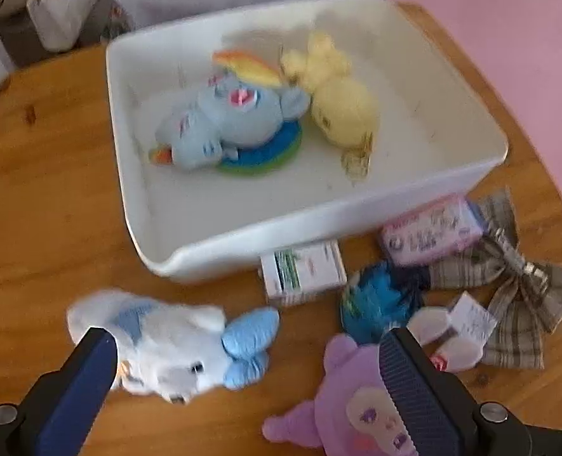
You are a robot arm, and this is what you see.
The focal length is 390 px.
Straight-line distance, the surface at [195, 156] to the surface at [514, 264]? Answer: 30.7 centimeters.
Straight-line distance, the surface at [523, 340] to the surface at [178, 425]? Answer: 30.8 centimeters.
Straight-line distance, the surface at [134, 109] to the surface at [506, 421]? Answer: 41.0 centimeters.
Depth of the surface at [134, 109] from the viewer? Answer: 38.1 centimeters.
quick check: the surface at [268, 323] or the surface at [195, 156] closer to cam? Answer: The surface at [268, 323].
depth of the surface at [506, 421] Answer: 6.8 centimeters.
At what distance from the camera does the surface at [178, 425] appear? Answer: 26.3 centimeters.
